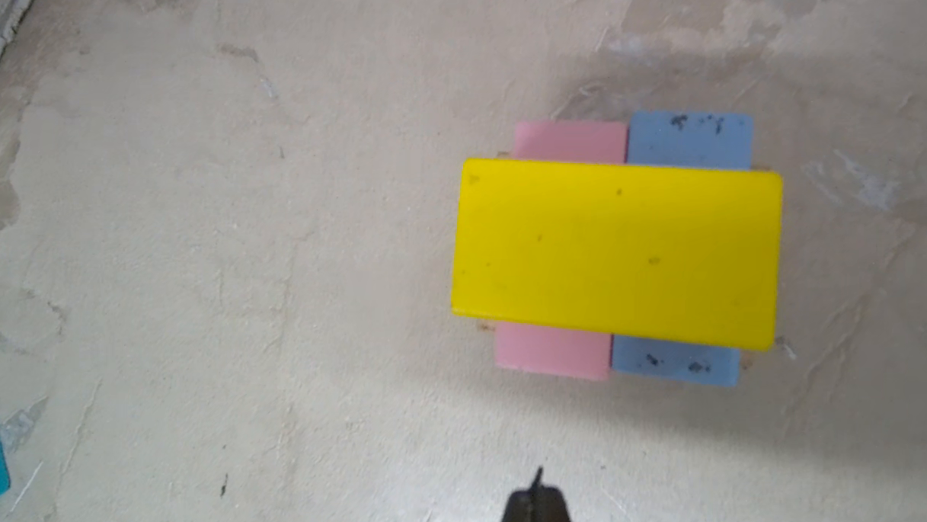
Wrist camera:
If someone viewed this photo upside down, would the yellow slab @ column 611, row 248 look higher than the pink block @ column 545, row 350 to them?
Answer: No
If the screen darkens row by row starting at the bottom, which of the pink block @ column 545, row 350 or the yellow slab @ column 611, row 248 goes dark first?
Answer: The pink block
